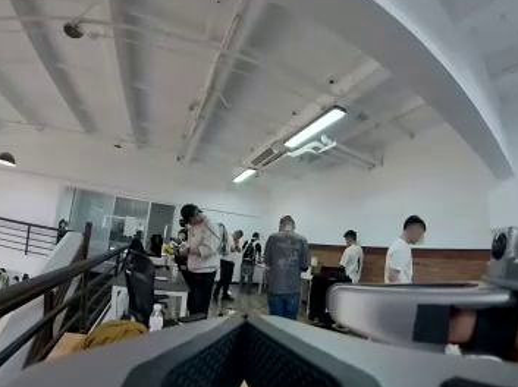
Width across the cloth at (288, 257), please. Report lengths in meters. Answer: 0.516 m
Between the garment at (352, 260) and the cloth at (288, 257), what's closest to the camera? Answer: The cloth
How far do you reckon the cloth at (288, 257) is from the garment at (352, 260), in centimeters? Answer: 173.5 cm
